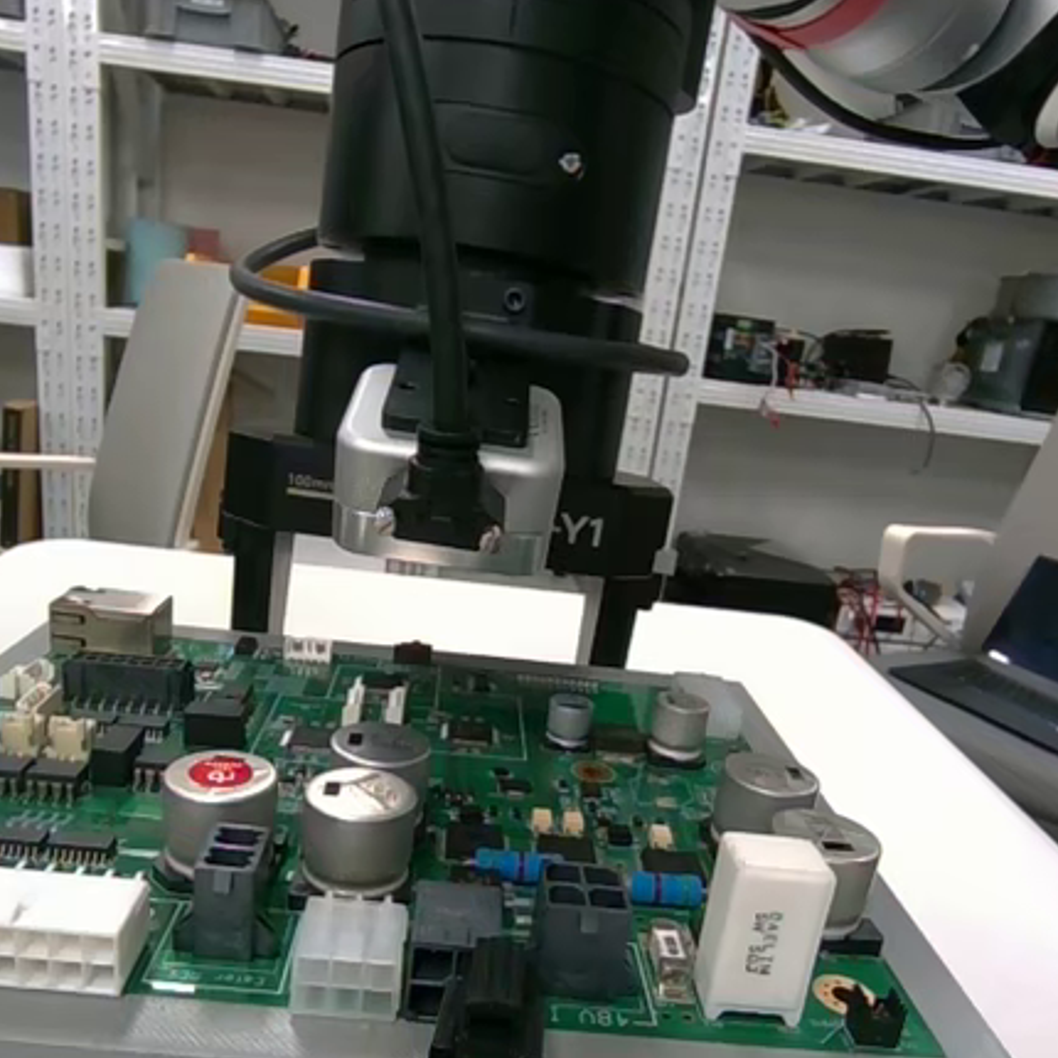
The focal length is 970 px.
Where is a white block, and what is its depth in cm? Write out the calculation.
Location: (766, 923)
Edges: (746, 1012), (782, 841)
Apparent size = √((782 - 746)² + (1012 - 841)²) = 175 px
Real size ≈ 2.5 cm
Depth = focal length · real size / apparent size = 970 · 2.5 / 175 = 13.9 cm
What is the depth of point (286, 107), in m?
2.480
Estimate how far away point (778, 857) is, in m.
0.134
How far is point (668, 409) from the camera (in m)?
2.375
